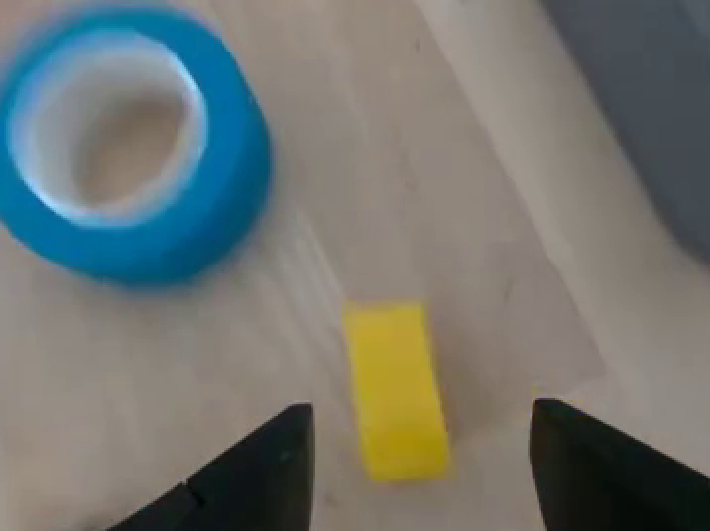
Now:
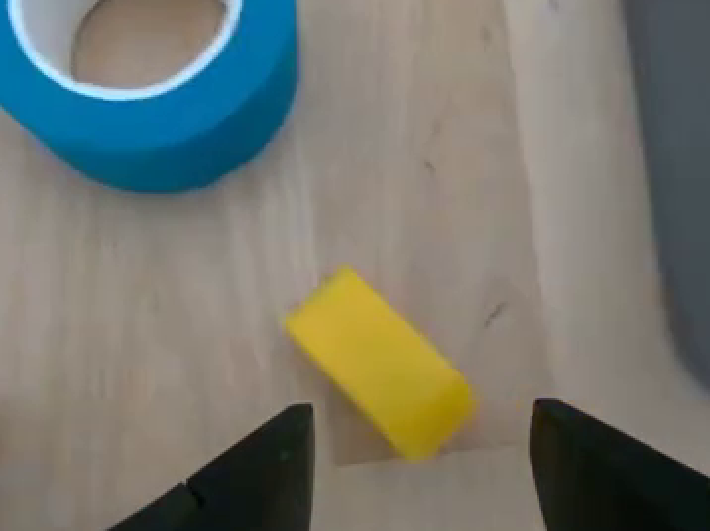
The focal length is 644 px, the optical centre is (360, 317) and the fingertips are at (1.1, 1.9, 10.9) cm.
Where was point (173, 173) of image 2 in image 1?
[192, 257]
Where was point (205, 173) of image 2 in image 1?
[218, 248]
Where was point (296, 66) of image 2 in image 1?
[265, 133]
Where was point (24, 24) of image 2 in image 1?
[39, 184]
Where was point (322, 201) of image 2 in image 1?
[328, 242]
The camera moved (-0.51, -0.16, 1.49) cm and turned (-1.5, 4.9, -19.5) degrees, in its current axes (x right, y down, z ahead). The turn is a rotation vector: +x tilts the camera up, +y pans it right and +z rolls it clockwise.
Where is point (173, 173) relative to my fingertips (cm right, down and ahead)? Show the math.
Match in image 1: (192, 257)
Lens distortion: small
With the camera's turn undone = (192, 257) rotated by (1.5, -4.9, 19.5) degrees = (166, 175)
Disparity in x = 166 - 173 = -7 px, too small to triangulate
Estimated depth ≈ 12.8 cm
Right of the camera = (x - centre x) · depth / focal length = (173 - 360) · 12.8 / 644 = -3.7 cm
Down from the camera = (y - centre y) · depth / focal length = (173 - 317) · 12.8 / 644 = -2.9 cm
Offset = (right, down, depth) - fingertips = (-3.7, -2.9, 12.8) - (1.1, 1.9, 10.9) = (-4.8, -4.8, 1.9) cm
Between the fingers? no
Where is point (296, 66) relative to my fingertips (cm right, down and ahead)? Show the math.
Match in image 1: (265, 133)
Lens distortion: small
With the camera's turn undone = (265, 133) rotated by (1.5, -4.9, 19.5) degrees = (280, 82)
Disparity in x = 280 - 296 = -16 px
Pixels from centre = 280 - 360 = -80 px
Depth = (focal length · move right - pixels from centre · move ahead) / disparity = (644 · (-0.51) - (-80) · 1.49) / (-16) = (-328.44 - (-119.2)) / (-16) = -209.24 / (-16) = 13.1 cm
Right of the camera = (x - centre x) · depth / focal length = (296 - 360) · 13.1 / 644 = -1.3 cm
Down from the camera = (y - centre y) · depth / focal length = (66 - 317) · 13.1 / 644 = -5.1 cm
Offset = (right, down, depth) - fingertips = (-1.3, -5.1, 13.1) - (1.1, 1.9, 10.9) = (-2.4, -7.0, 2.2) cm
Between the fingers? no
